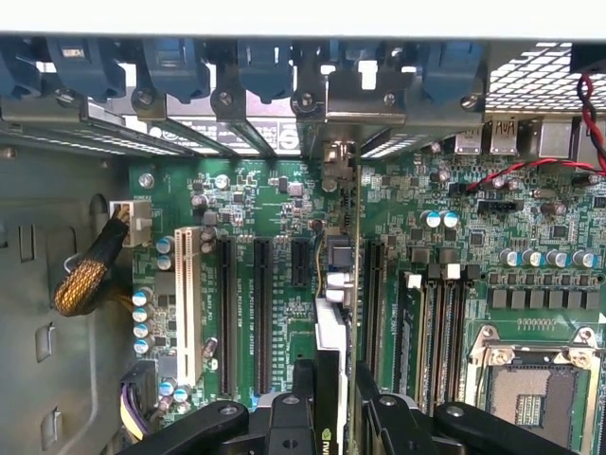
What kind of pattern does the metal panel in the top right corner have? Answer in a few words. A grid of small holes
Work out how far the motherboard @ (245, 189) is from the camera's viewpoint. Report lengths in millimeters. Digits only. 204
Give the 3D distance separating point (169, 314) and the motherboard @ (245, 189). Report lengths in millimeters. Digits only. 83
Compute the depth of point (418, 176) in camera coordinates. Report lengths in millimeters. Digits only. 202
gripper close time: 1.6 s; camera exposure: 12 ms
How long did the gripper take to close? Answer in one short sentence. The gripper took 1.6 s to close.
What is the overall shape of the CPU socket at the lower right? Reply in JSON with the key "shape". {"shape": "rectangular"}
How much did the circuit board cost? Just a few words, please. Can't tell from the photo
